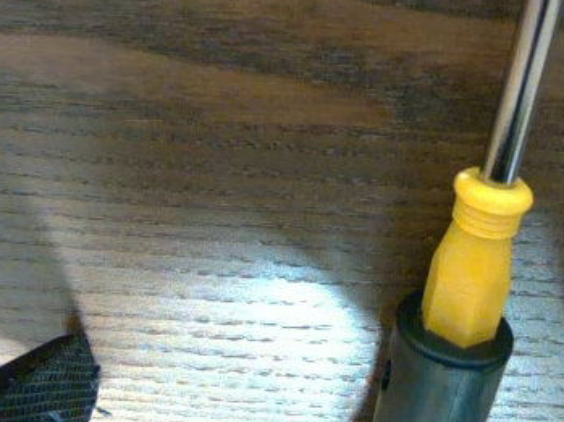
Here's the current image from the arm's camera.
Q: How should I move — left/right, up/down — so the gripper aims at the screwdriver seen at (450, 350) (millimetres)?
A: Right: 15 millimetres; up: 18 millimetres
